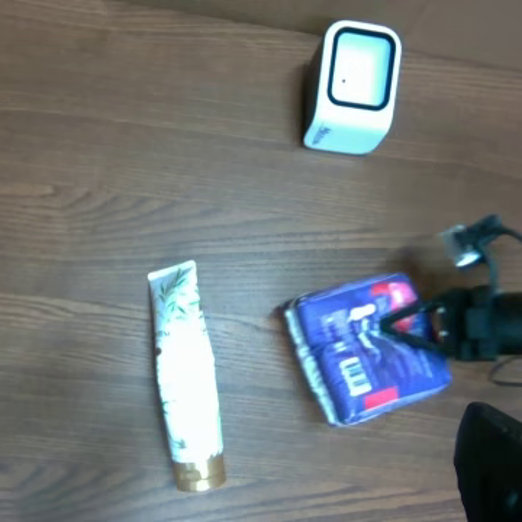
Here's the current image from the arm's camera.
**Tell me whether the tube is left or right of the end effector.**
In the photo, the tube is found to the left of the gripper.

